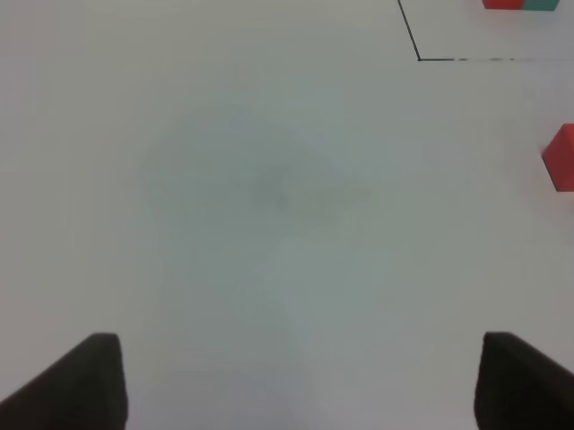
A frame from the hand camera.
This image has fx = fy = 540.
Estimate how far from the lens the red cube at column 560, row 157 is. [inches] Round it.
about 17 inches
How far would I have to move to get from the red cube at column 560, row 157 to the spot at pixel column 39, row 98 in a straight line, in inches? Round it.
about 17 inches
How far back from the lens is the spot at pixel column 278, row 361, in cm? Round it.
about 35 centimeters
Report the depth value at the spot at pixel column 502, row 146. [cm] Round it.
about 47 centimeters
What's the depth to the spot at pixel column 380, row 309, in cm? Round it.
about 38 centimeters
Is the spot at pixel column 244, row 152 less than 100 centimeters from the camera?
yep
